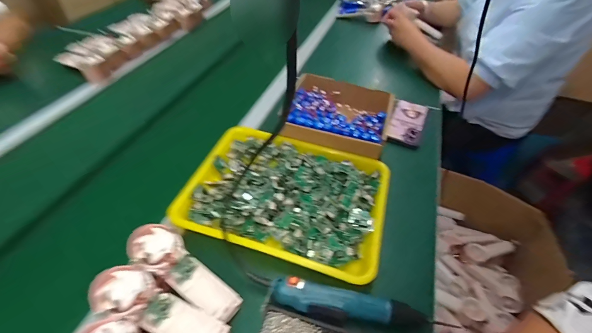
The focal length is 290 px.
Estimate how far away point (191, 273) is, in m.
0.378
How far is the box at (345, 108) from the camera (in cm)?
61.7
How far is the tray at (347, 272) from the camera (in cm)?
50.1
